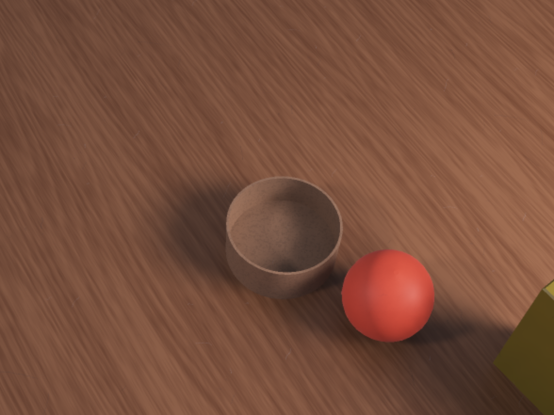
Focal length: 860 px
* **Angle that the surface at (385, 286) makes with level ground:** 22 deg
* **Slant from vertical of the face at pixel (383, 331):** 9 deg
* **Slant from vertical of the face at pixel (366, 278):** 54 deg
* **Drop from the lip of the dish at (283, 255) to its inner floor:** 2 centimeters
